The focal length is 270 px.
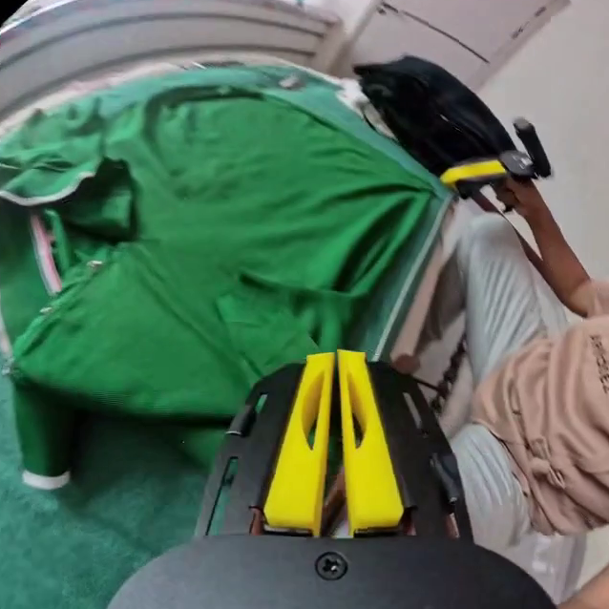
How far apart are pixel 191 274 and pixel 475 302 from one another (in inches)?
21.64

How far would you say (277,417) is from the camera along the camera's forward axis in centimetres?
8.4

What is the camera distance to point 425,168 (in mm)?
739

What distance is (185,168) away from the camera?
1.192 ft

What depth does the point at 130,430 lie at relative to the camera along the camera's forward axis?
0.169 m

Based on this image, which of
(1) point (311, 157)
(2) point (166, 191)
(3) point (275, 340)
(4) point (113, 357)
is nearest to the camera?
(4) point (113, 357)

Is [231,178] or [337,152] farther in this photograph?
[337,152]

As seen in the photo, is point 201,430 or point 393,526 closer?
point 393,526

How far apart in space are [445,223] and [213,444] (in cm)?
61.7

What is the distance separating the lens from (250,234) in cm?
33.3

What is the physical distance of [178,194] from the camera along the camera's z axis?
1.083 ft

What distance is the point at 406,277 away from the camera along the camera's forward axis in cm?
38.8

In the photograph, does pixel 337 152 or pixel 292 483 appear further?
pixel 337 152

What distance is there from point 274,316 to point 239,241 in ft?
0.364

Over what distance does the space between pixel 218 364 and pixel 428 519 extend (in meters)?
0.205

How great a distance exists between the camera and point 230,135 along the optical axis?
0.450m

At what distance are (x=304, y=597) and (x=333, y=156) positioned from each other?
61.4cm

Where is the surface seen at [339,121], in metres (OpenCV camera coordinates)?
(0.080, -0.522, 0.677)

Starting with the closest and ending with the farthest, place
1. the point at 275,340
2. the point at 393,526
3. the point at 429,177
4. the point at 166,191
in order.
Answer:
the point at 393,526
the point at 275,340
the point at 166,191
the point at 429,177

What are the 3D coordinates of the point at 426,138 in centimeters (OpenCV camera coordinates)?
(34.0, -51.7, 68.8)

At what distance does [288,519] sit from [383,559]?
0.087 feet

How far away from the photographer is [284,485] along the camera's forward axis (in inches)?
2.43

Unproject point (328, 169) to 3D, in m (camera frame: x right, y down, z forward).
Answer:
(0.040, -0.258, 0.485)
